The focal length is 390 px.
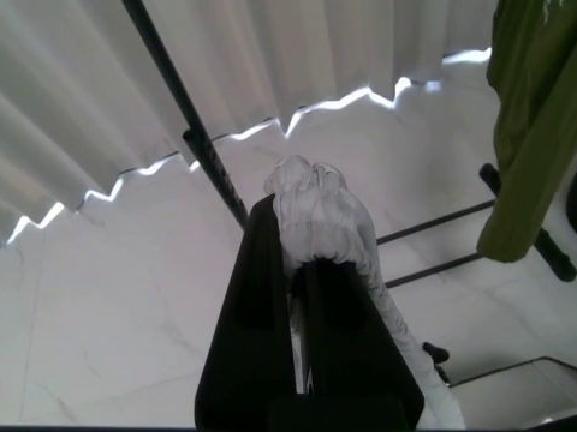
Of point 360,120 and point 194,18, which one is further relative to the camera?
point 360,120

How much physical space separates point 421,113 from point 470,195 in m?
0.386

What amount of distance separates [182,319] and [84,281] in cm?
46.2

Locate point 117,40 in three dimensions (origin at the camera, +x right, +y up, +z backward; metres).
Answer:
(-0.518, 0.534, -1.134)

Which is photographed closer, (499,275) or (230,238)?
(499,275)

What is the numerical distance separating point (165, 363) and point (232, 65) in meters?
1.014

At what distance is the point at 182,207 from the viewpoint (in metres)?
1.505

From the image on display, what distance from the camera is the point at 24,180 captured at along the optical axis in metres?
1.428

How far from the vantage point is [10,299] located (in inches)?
56.54

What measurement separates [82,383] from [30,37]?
3.545 feet

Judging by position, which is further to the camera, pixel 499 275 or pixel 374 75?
pixel 374 75

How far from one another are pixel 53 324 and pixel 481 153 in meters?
1.616

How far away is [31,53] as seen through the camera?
109.6 cm

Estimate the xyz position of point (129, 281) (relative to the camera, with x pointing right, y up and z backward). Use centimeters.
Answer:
(-58.4, -24.2, -138.1)

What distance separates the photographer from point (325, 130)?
1.544 meters

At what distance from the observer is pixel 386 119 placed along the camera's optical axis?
4.978 feet

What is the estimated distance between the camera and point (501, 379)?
0.781 meters

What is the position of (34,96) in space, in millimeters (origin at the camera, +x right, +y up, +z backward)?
(-831, 392, -1198)

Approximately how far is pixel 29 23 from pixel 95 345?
1022 mm

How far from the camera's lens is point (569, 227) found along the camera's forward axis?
1.171 metres

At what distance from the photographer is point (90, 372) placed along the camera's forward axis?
4.002 ft
